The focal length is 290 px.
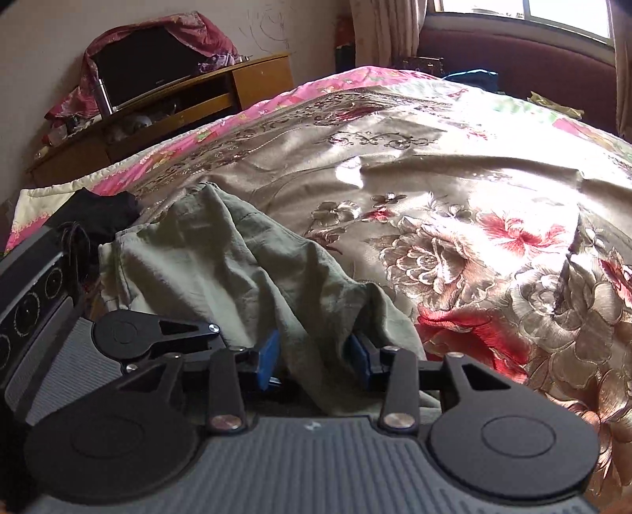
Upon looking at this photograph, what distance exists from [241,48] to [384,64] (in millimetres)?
1003

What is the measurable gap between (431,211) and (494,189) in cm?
9.9

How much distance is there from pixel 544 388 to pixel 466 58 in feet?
6.67

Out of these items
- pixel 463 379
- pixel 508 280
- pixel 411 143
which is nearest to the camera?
pixel 463 379

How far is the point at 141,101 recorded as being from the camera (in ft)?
3.19

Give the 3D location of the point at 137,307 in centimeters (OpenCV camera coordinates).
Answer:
(-14.6, 3.5, 21.3)

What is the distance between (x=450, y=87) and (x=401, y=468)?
1036mm

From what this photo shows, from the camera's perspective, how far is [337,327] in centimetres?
15.3

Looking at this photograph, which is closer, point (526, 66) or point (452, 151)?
point (452, 151)

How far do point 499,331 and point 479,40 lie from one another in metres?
2.04

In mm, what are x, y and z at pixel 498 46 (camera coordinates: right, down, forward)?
(1157, -1362, 1148)

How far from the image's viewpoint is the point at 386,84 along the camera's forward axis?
85.8 centimetres

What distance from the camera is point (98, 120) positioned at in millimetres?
946

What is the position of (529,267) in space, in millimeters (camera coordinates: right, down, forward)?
(185, 1, 199)

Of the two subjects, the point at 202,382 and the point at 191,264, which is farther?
the point at 191,264

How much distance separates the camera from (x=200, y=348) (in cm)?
16.9

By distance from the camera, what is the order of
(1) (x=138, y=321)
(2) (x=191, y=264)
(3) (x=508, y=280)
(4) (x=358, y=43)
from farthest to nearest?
(4) (x=358, y=43) → (2) (x=191, y=264) → (3) (x=508, y=280) → (1) (x=138, y=321)

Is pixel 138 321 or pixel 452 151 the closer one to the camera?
pixel 138 321

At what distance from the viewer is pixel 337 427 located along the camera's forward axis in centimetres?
5.2

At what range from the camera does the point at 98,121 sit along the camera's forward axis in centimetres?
89.1

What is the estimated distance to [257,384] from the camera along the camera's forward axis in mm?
91

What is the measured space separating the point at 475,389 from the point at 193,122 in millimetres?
1376

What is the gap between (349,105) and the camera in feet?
2.05
